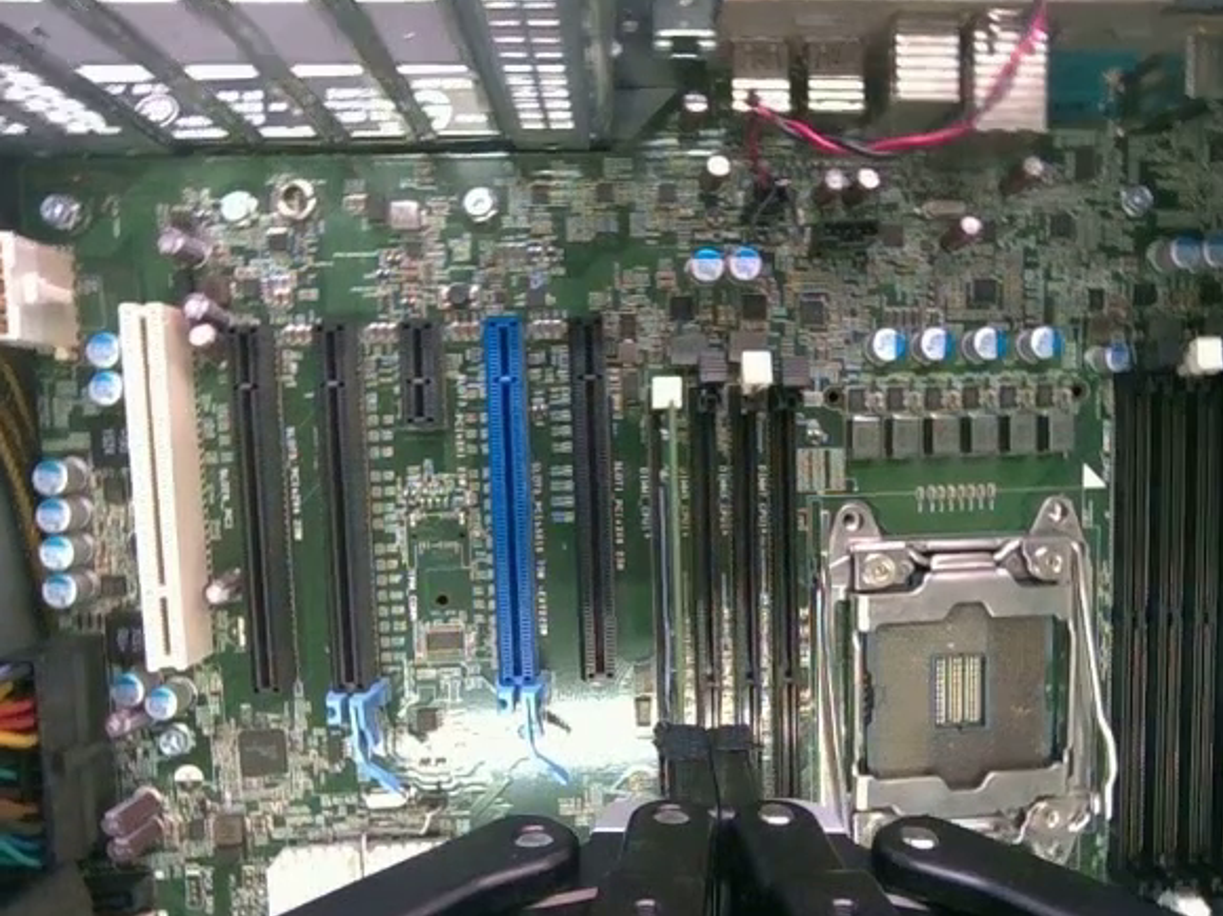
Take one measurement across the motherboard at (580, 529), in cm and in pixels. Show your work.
Real size ≈ 26.9 cm
Opposite edges: (71, 560), (1113, 498)
Size in the image = sqrt((1113 - 71)^2 + (560 - 498)^2) = 1044 px
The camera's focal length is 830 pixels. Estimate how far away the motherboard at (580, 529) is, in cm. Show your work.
Distance = focal length * real size / size in the image = 830 * 26.9 / 1044 = 21.4 cm
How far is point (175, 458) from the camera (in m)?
0.195
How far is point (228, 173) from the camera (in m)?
0.203
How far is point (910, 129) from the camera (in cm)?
20.5
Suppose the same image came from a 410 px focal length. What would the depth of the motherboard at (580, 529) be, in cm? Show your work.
Distance = focal length * real size / size in the image = 410 * 26.9 / 1044 = 10.6 cm
